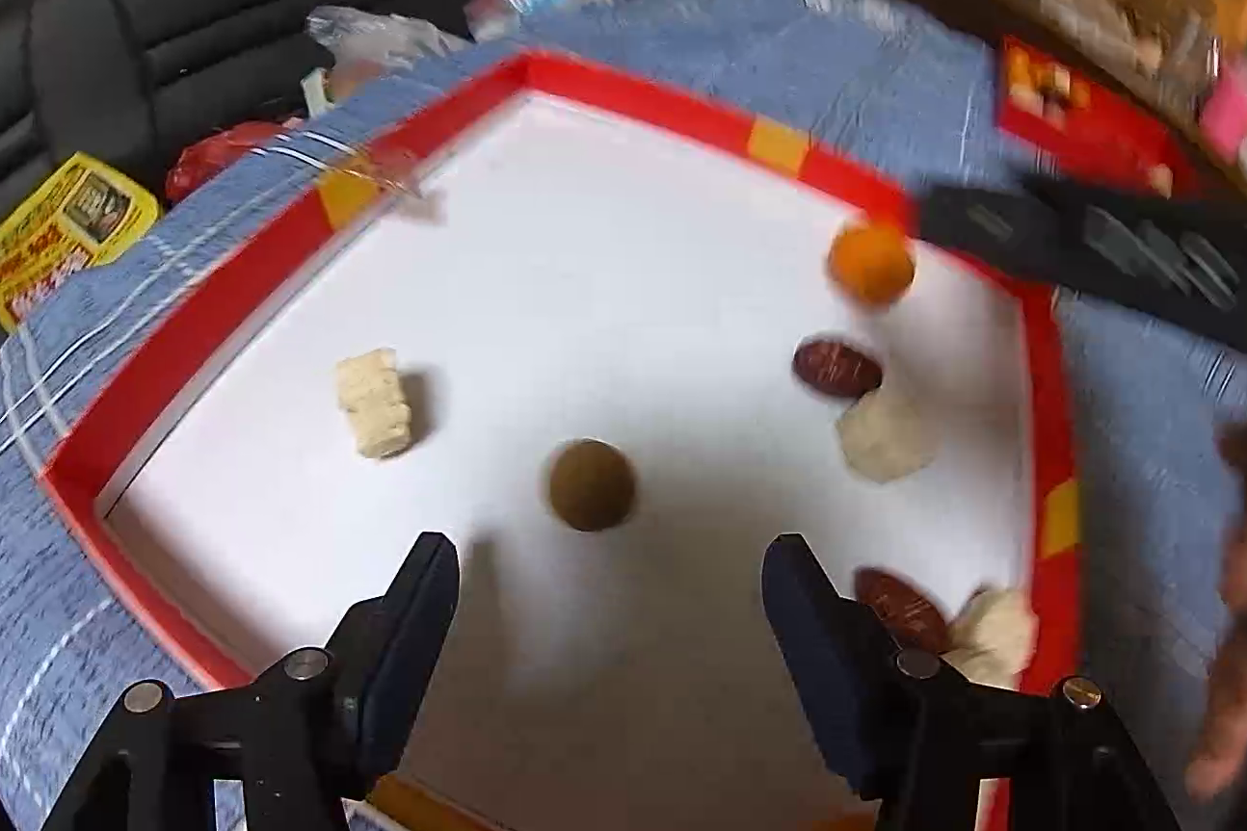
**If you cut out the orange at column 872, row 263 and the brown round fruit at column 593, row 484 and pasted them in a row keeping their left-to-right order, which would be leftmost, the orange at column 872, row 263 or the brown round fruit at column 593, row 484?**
the brown round fruit

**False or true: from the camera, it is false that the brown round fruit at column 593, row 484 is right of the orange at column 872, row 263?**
true

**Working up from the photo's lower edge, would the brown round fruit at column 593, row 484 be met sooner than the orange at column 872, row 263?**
yes

